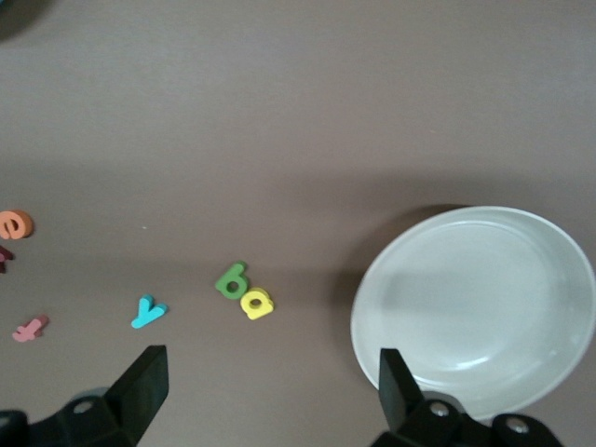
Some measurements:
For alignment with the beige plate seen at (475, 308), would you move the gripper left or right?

right

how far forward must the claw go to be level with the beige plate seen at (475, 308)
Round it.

6 inches

